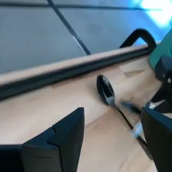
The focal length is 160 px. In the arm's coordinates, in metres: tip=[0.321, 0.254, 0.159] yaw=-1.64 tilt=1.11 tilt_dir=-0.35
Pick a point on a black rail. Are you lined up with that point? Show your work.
Black rail: at (39, 76)
Spot straight below the gripper: (51, 163)
Error right in the picture ≈ -0.051 m
Error up in the picture ≈ 0.132 m
Picture right, in the arm's axes = (cos(yaw), sin(yaw)) = (cos(-1.64), sin(-1.64)) = (-0.069, -0.998)
Picture up, in the arm's axes = (-sin(yaw), cos(yaw)) = (0.998, -0.069)
Move = error right × picture right + error up × picture up = -0.051 × (-0.069, -0.998) + 0.132 × (0.998, -0.069) = (0.135, 0.042) m
Target = tip + move = (0.321, 0.254) + (0.135, 0.042) = (0.456, 0.296) m
Distance to move = √(0.135² + 0.042²) = 0.141 m
Lined up (within 0.02 m)? 0.141 ≥ 0.02, so no
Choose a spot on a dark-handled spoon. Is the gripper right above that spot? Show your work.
Dark-handled spoon: at (106, 88)
Spot straight below the gripper: (51, 163)
Error right in the picture ≈ 0.077 m
Error up in the picture ≈ 0.146 m
Picture right, in the arm's axes = (cos(yaw), sin(yaw)) = (cos(-1.64), sin(-1.64)) = (-0.069, -0.998)
Picture up, in the arm's axes = (-sin(yaw), cos(yaw)) = (0.998, -0.069)
Move = error right × picture right + error up × picture up = 0.077 × (-0.069, -0.998) + 0.146 × (0.998, -0.069) = (0.140, -0.087) m
Target = tip + move = (0.321, 0.254) + (0.140, -0.087) = (0.461, 0.167) m
Distance to move = √(0.140² + (-0.087)²) = 0.165 m
Lined up (within 0.02 m)? 0.165 ≥ 0.02, so no
